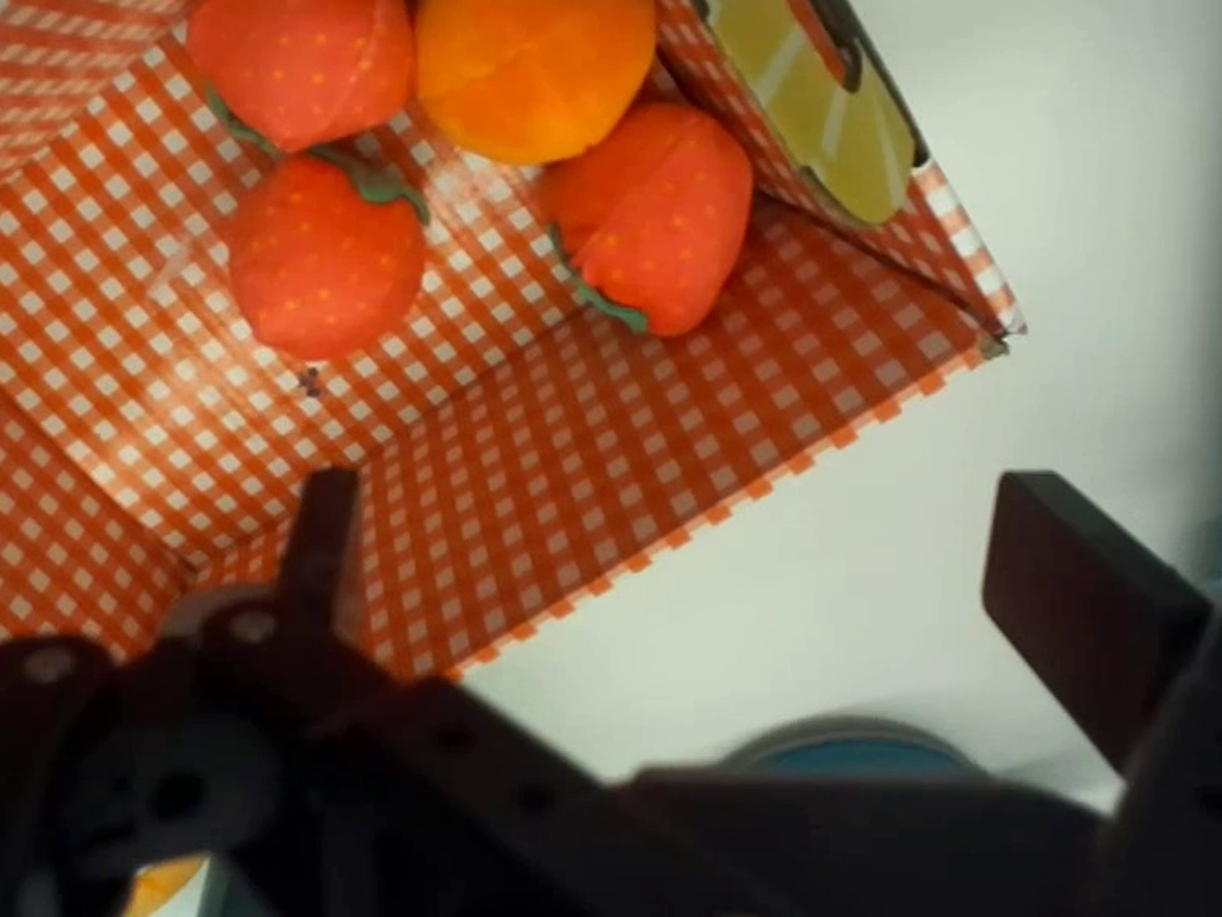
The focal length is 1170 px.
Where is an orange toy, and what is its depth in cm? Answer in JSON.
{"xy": [535, 11], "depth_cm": 26.3}
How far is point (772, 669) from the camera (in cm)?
41.9
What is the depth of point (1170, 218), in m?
0.346
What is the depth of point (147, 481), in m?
0.362
